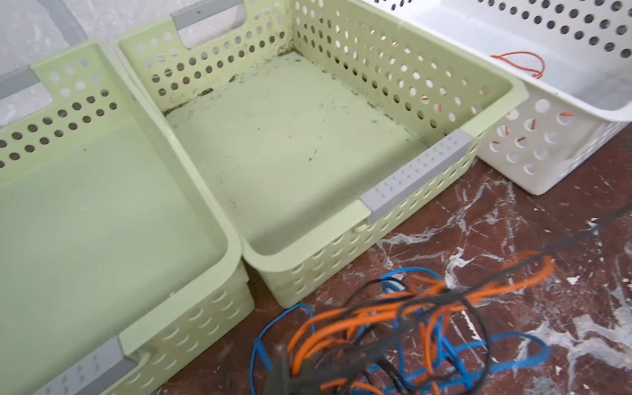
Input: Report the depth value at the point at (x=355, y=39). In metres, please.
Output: Around 0.319 m.
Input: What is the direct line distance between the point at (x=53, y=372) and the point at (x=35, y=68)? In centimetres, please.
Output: It comes to 24.5 cm.
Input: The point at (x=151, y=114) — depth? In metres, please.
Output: Looks like 0.213 m.
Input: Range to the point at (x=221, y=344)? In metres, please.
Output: Around 0.205 m.
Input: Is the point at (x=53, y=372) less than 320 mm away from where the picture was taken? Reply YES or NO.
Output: YES
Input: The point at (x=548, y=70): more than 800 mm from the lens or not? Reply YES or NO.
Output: NO
